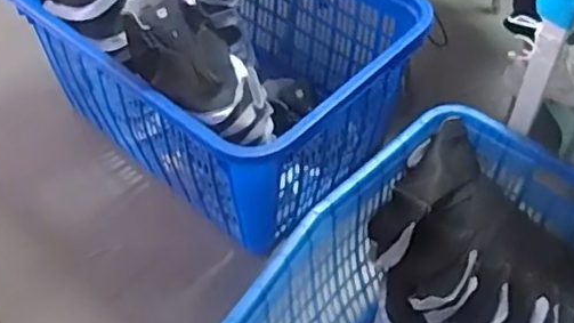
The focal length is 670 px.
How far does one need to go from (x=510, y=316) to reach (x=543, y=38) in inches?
18.30

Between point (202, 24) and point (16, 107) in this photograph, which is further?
point (16, 107)

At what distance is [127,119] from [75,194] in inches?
9.45

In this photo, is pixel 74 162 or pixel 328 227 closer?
pixel 328 227

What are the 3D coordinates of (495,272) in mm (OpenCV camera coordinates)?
(352, 185, 1134)

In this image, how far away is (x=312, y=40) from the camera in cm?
171.6

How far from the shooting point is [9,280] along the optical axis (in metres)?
1.559

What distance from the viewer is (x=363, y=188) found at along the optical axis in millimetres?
1163

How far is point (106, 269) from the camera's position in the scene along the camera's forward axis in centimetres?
151.2

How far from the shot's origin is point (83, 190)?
5.439 ft

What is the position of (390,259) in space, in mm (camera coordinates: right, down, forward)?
(187, 175, 1216)

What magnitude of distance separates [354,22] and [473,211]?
62.9cm

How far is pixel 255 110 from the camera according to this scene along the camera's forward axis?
4.262 feet

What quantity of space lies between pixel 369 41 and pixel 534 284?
2.340 feet

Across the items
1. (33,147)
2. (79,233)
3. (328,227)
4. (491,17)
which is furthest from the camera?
(491,17)

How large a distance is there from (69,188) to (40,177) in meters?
0.089

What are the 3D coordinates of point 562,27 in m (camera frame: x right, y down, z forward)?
(0.445, -0.216, 1.063)

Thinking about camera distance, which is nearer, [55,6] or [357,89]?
[357,89]

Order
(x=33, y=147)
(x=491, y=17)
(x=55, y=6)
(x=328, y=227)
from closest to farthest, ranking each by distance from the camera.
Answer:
(x=328, y=227)
(x=55, y=6)
(x=33, y=147)
(x=491, y=17)

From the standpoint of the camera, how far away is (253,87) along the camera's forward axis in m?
1.330

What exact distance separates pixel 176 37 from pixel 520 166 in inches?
26.21

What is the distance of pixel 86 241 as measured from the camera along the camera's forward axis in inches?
62.19

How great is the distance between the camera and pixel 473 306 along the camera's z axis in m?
1.150
